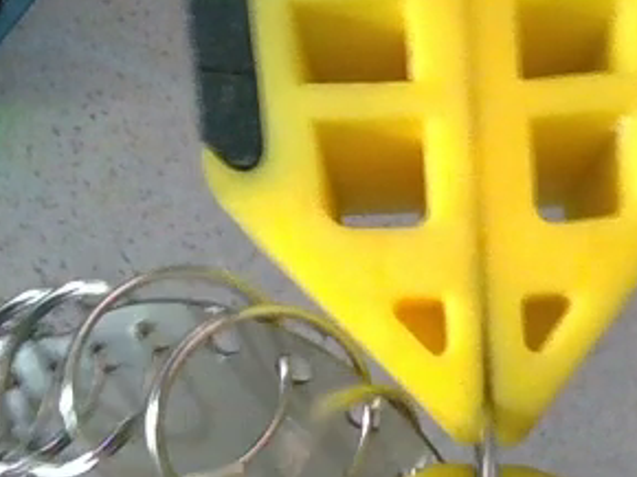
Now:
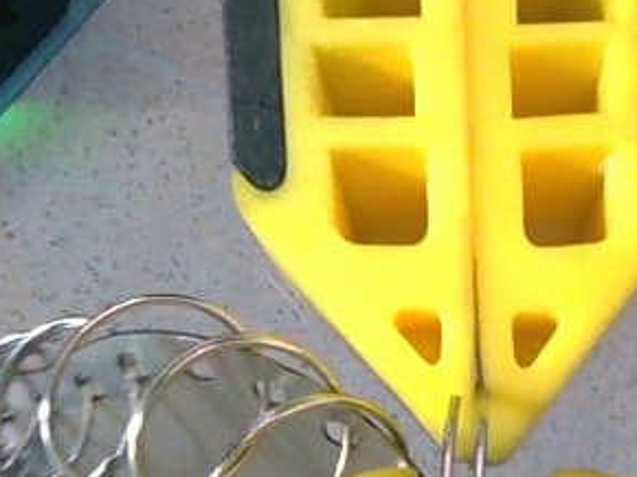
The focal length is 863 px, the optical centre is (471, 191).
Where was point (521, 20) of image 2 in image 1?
moved
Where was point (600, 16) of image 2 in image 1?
moved
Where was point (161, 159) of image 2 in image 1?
[106, 155]
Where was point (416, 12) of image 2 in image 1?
moved
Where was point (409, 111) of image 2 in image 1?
moved
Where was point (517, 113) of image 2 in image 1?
moved
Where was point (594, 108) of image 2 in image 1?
moved
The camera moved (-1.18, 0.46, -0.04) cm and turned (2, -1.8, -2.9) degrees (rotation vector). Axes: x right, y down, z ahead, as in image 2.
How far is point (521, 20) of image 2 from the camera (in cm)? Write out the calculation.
Same point in image 1: it moved, so can't triangulate
Estimated depth ≈ 10.1 cm
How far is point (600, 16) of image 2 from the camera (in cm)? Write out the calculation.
Same point in image 1: it moved, so can't triangulate
Estimated depth ≈ 9.5 cm
